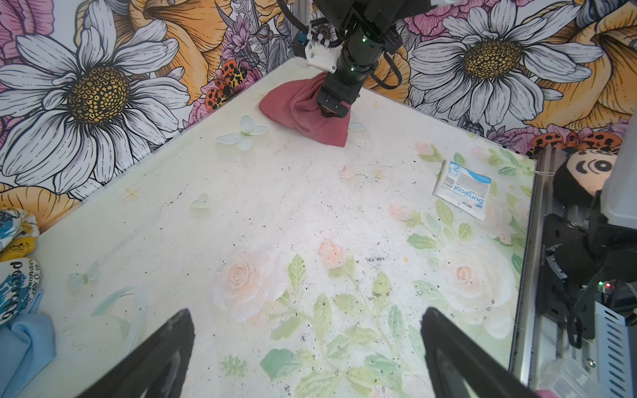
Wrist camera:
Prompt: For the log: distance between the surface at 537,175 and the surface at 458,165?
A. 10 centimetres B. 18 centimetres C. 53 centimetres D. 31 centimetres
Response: B.

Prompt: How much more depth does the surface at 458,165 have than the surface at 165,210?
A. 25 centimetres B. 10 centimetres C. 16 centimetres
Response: B.

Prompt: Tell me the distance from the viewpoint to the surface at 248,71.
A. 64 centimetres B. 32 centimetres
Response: A.

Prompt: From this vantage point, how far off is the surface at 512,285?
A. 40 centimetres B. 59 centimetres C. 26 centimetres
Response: A.

